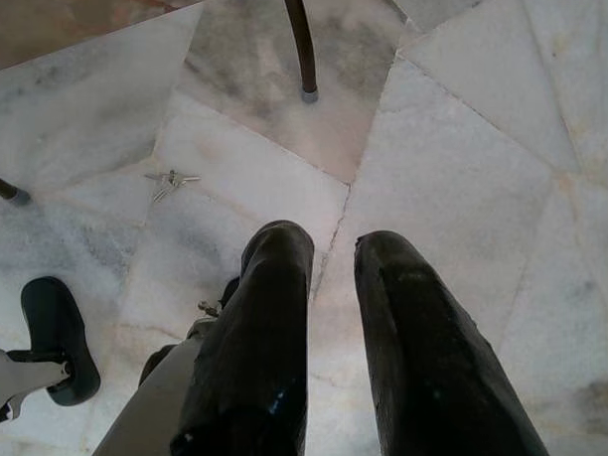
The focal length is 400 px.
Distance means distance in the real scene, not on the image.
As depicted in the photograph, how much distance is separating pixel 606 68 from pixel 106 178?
0.874 meters

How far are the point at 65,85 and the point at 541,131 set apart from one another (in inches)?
31.41

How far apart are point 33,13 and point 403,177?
52.7cm

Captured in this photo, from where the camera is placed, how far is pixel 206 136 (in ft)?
2.119

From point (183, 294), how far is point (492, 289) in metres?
0.520

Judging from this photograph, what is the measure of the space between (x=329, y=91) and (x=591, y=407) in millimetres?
715

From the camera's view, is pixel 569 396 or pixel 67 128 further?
pixel 569 396

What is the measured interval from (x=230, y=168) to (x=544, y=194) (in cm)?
54.1

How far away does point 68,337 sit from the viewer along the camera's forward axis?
2.006 feet

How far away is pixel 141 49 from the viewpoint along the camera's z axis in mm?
638

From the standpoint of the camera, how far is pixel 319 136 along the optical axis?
65.9cm

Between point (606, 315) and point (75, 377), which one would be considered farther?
point (606, 315)

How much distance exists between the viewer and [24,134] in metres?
0.626

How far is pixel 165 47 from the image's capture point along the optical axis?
2.101 feet

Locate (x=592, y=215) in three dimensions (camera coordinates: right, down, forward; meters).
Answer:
(0.507, -0.023, 0.701)

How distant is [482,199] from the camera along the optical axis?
68.3cm

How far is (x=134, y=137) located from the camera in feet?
2.093

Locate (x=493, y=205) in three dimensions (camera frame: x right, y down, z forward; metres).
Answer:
(0.324, -0.039, 0.685)

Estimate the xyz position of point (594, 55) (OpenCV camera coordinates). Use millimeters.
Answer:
(511, -304, 699)

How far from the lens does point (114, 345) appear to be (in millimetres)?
639
